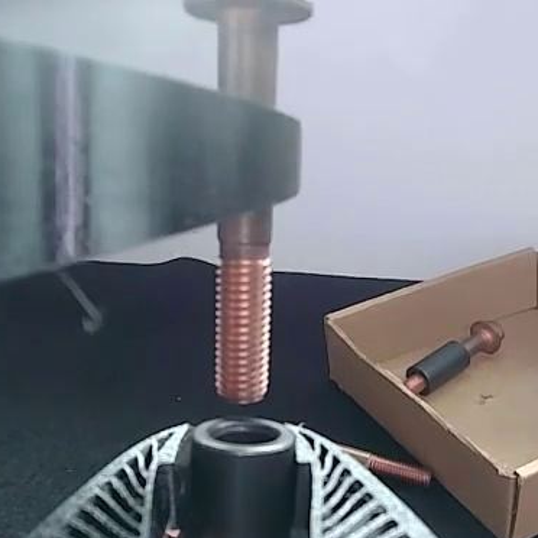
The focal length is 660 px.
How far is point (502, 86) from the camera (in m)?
0.397
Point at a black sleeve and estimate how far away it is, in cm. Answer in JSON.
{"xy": [240, 528], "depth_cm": 11.9}
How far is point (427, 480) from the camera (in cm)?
29.8
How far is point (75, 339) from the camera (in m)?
0.466
